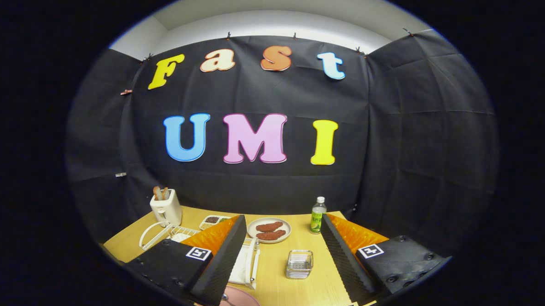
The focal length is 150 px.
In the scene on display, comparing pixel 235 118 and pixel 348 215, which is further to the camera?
pixel 348 215

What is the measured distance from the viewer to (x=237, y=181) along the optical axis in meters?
0.811

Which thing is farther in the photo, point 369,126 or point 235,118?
point 369,126

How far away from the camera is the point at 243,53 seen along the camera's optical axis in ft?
2.483

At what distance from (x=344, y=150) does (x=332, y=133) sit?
0.459ft

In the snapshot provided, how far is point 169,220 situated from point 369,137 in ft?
4.255

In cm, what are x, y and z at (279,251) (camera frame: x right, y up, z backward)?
(1.6, -43.6, -46.2)

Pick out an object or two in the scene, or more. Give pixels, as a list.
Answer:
- pink plate [241,301]

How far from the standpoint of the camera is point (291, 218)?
28.66 inches

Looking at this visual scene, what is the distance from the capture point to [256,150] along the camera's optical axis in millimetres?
804

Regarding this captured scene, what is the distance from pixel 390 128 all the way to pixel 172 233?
4.511 ft

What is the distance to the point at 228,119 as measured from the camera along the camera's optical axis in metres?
0.781

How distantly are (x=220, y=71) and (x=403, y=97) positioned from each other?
3.799ft

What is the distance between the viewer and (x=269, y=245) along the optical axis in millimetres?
504

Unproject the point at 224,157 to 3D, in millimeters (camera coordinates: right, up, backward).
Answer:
(-266, -26, -795)

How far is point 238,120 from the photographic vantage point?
2.577 ft

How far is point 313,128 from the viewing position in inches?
32.51
